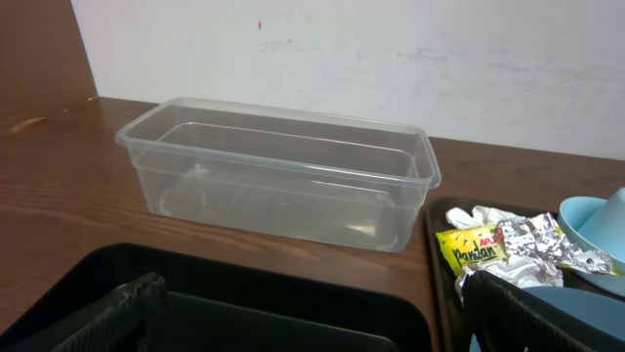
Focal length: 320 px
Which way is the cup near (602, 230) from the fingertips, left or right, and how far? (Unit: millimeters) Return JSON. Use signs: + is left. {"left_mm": -283}
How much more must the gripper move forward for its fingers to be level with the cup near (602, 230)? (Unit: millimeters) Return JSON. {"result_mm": 184}
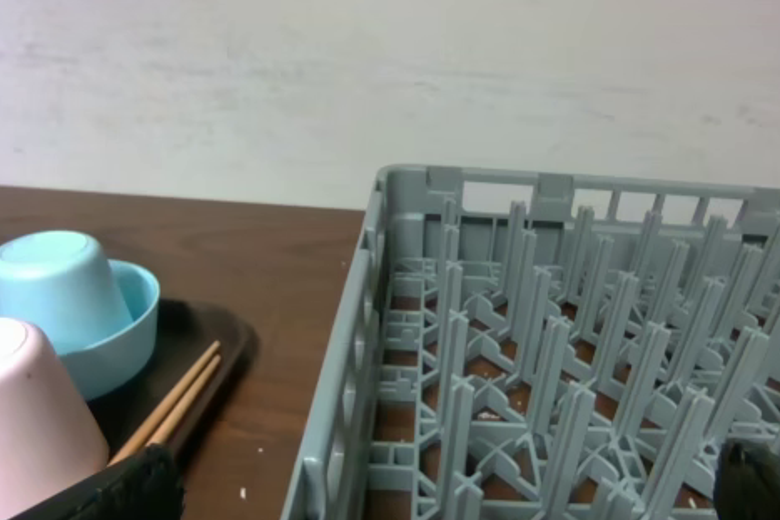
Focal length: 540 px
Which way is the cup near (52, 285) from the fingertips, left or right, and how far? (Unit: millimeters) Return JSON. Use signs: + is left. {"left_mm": 210}
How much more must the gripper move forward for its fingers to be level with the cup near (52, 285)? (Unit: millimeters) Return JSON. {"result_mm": 194}
